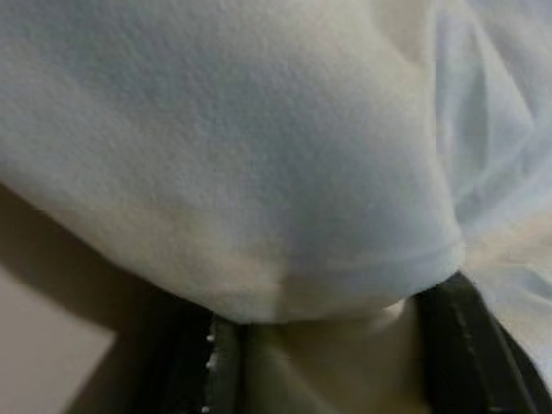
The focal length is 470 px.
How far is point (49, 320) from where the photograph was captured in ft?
0.250

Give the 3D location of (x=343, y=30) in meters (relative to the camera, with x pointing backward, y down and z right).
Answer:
(-0.060, -0.023, 0.009)

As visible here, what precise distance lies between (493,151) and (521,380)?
0.162 feet

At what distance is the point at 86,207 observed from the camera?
0.204 feet

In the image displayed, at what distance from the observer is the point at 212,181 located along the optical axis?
0.062 meters

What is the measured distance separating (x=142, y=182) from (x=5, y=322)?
0.110 ft

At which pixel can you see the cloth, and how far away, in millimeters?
[321, 262], 72 millimeters

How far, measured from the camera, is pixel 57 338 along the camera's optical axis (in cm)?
7.7

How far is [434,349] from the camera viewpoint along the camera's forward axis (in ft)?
0.267

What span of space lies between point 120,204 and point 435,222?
4.6 centimetres

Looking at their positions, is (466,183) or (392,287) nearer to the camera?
(392,287)

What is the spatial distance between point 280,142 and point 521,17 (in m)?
0.071

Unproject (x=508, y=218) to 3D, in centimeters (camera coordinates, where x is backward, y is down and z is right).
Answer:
(-11.6, 0.3, 5.8)

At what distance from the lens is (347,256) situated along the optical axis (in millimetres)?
72

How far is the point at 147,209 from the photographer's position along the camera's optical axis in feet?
0.207

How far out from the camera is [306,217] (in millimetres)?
67

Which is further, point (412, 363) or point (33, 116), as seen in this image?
point (412, 363)
